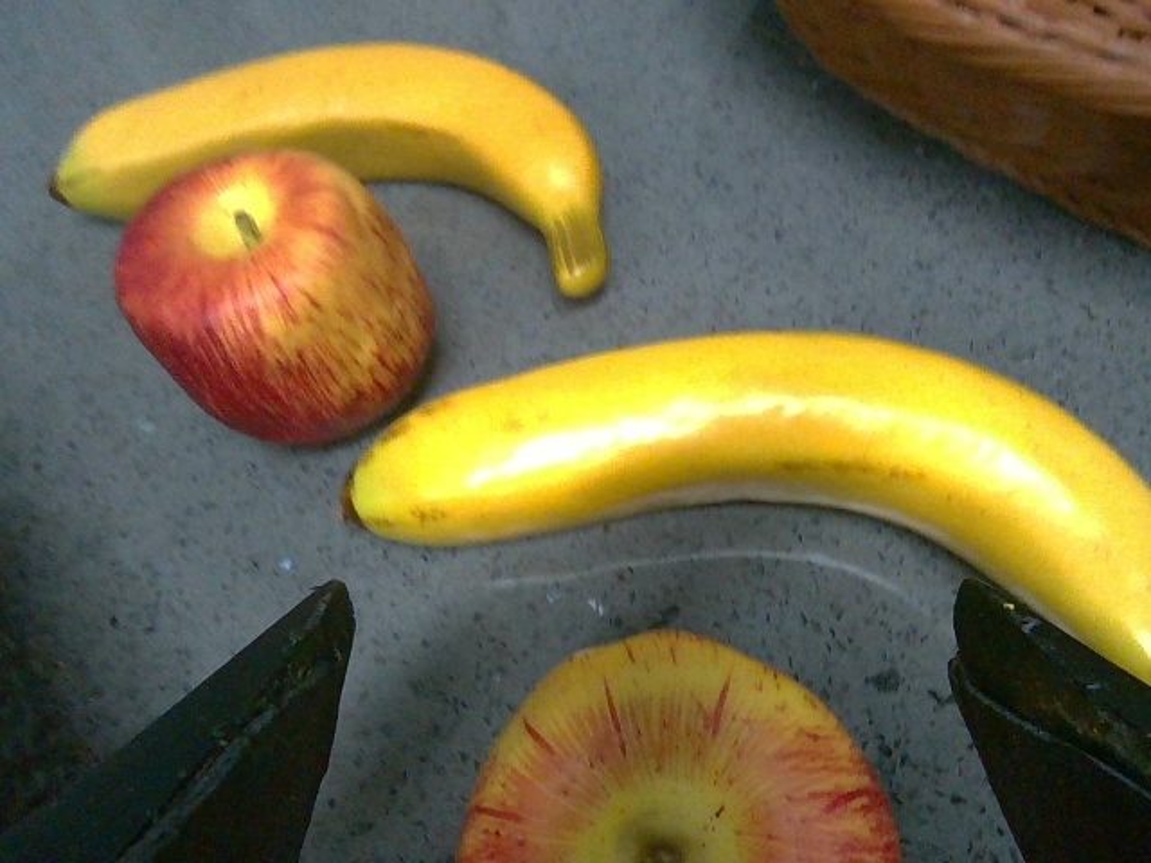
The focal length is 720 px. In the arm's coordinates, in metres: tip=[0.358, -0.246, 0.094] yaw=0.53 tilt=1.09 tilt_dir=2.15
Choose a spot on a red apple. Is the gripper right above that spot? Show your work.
Red apple: pixel (675, 775)
Spot straight below the gripper: (637, 627)
Gap right in the image ≈ 0.004 m
Gap up in the image ≈ -0.022 m
Image right, in the arm's axes = (cos(yaw), sin(yaw)) = (cos(0.53), sin(0.53)) = (0.863, 0.506)
Image up, in the arm's axes = (-sin(yaw), cos(yaw)) = (-0.506, 0.863)
Move = gap right × image right + gap up × image up = 0.004 × (0.863, 0.506) + (-0.022) × (-0.506, 0.863) = (0.015, -0.017) m
Target = tip + move = (0.358, -0.246) + (0.015, -0.017) = (0.373, -0.263) m
Length of the move = √(0.015² + (-0.017)²) = 0.023 m
Lined up (within 0.02 m)? 0.023 ≥ 0.02, so no
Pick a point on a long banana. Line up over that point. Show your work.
Long banana: pixel (758, 441)
Spot straight below the gripper: (637, 627)
Gap right in the image ≈ 0.028 m
Gap up in the image ≈ 0.048 m
Image right, in the arm's axes = (cos(yaw), sin(yaw)) = (cos(0.53), sin(0.53)) = (0.863, 0.506)
Image up, in the arm's axes = (-sin(yaw), cos(yaw)) = (-0.506, 0.863)
Move = gap right × image right + gap up × image up = 0.028 × (0.863, 0.506) + 0.048 × (-0.506, 0.863) = (0.000, 0.056) m
Target = tip + move = (0.358, -0.246) + (0.000, 0.056) = (0.358, -0.190) m
Length of the move = √(0.000² + 0.056²) = 0.056 m
Lined up already (within 0.02 m)? 0.056 ≥ 0.02, so no
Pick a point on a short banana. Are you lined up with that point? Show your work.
Short banana: pixel (344, 115)
Spot straight below the gripper: (637, 627)
Gap right in the image ≈ -0.085 m
Gap up in the image ≈ 0.171 m
Image right, in the arm's axes = (cos(yaw), sin(yaw)) = (cos(0.53), sin(0.53)) = (0.863, 0.506)
Image up, in the arm's axes = (-sin(yaw), cos(yaw)) = (-0.506, 0.863)
Move = gap right × image right + gap up × image up = -0.085 × (0.863, 0.506) + 0.171 × (-0.506, 0.863) = (-0.160, 0.105) m
Target = tip + move = (0.358, -0.246) + (-0.160, 0.105) = (0.198, -0.141) m
Length of the move = √((-0.160)² + 0.105²) = 0.191 m
Lined up (within 0.02 m)? 0.191 ≥ 0.02, so no
